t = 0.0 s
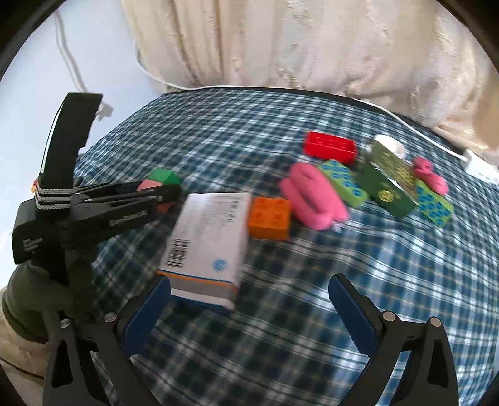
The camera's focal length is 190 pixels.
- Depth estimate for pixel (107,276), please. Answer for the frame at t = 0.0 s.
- approx. 6.4 inches
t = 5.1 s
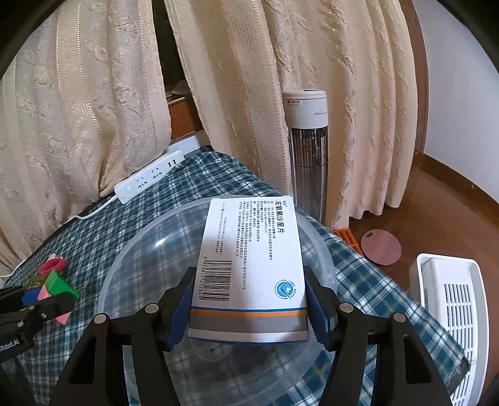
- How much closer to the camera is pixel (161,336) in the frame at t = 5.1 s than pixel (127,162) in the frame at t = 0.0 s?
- 9.0 inches
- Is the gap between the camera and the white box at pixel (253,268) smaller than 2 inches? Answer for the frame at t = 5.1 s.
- no
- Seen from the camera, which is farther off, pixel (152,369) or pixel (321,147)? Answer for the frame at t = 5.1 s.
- pixel (321,147)
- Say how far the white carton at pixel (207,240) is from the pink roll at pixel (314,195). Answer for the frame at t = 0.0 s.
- approx. 4.1 inches
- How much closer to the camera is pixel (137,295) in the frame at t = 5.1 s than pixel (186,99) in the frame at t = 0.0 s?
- 10.3 inches
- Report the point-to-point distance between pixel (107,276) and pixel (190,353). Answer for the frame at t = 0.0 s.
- approx. 4.9 inches
